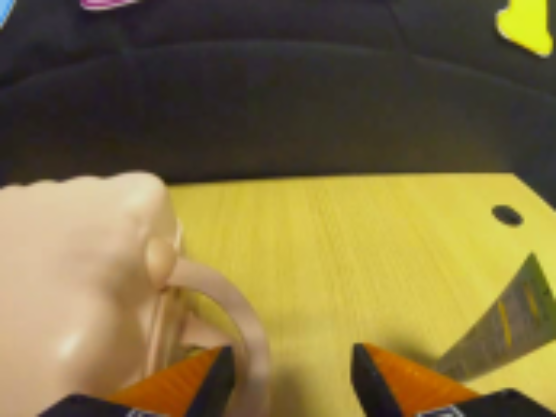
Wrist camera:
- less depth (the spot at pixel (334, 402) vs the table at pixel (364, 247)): The spot at pixel (334, 402).
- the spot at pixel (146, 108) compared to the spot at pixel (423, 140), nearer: The spot at pixel (146, 108).
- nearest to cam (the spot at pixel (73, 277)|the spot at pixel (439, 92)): The spot at pixel (73, 277).
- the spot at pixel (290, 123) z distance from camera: 13.9 in.
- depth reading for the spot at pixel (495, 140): 15.1 in.
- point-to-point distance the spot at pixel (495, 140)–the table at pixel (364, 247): 13.3 in.
